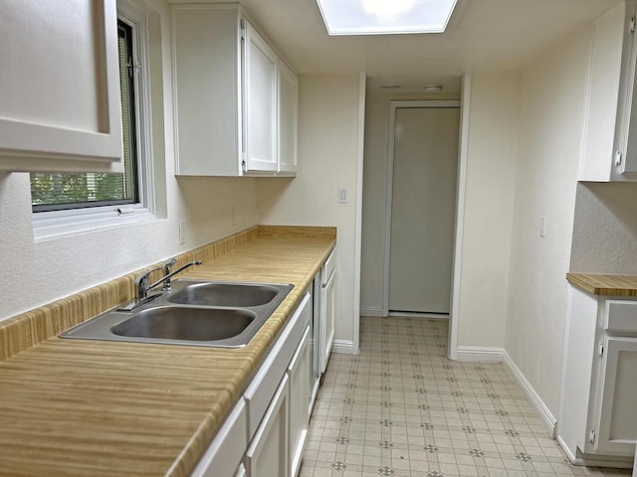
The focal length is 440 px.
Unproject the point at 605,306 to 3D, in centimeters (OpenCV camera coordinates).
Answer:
(128, 30, 197)

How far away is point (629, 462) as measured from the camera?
2.08 m

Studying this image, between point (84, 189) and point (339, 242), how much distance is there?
2.08m

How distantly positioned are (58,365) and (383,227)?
3485 mm

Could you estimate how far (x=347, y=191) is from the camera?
334cm

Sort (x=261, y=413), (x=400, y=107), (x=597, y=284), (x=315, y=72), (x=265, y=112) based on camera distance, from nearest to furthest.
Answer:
(x=261, y=413) < (x=597, y=284) < (x=265, y=112) < (x=315, y=72) < (x=400, y=107)

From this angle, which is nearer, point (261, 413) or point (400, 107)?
point (261, 413)

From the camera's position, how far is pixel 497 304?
10.7ft

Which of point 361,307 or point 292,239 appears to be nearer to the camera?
point 292,239

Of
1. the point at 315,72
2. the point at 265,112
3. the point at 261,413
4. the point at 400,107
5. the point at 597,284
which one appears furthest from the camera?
the point at 400,107

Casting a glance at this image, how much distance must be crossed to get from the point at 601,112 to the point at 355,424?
1.98m

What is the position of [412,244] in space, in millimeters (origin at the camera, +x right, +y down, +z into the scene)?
(915, 63, 4316)

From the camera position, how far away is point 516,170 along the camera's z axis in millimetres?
3117

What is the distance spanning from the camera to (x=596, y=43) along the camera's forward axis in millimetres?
2043

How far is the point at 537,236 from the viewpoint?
8.71 feet

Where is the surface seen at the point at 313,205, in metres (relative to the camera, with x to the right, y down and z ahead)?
(-0.04, -0.25, 3.39)

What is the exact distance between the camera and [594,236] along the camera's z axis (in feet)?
7.22

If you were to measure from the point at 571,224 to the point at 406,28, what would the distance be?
4.21 ft

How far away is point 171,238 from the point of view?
199 centimetres

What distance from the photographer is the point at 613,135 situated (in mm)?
1898

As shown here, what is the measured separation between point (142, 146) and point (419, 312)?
10.7 ft

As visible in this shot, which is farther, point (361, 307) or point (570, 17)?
point (361, 307)

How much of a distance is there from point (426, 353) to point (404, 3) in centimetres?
250
